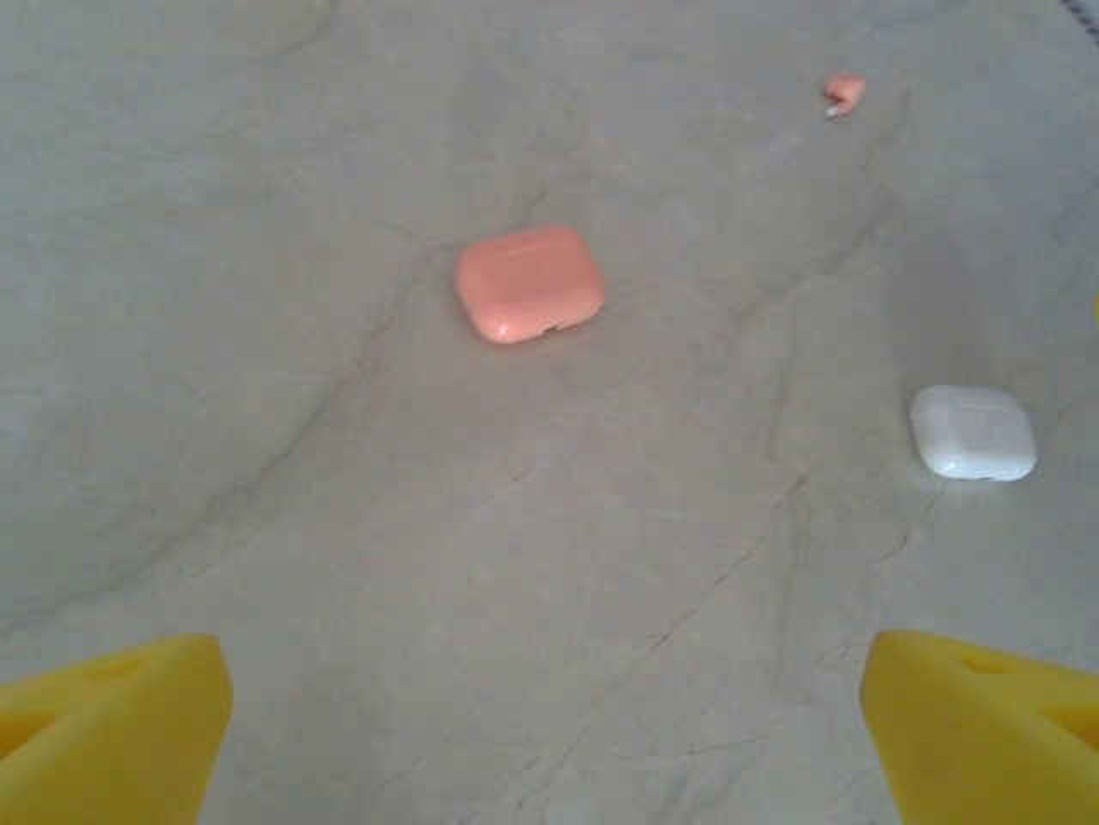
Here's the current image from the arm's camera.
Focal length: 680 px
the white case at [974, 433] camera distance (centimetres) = 30
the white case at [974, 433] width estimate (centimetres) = 6
